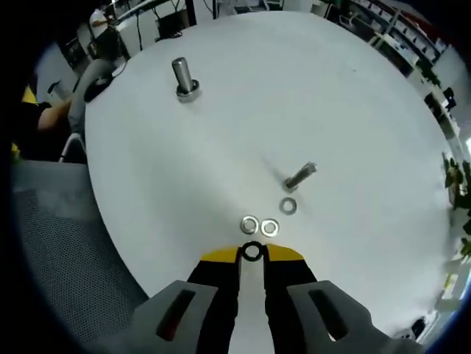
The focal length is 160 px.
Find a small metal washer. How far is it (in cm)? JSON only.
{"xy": [268, 221], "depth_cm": 15.5}
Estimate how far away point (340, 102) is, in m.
0.209
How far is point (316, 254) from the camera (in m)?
0.145
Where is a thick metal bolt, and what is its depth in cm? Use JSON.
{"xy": [290, 184], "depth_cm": 15.4}
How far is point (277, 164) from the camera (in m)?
0.173
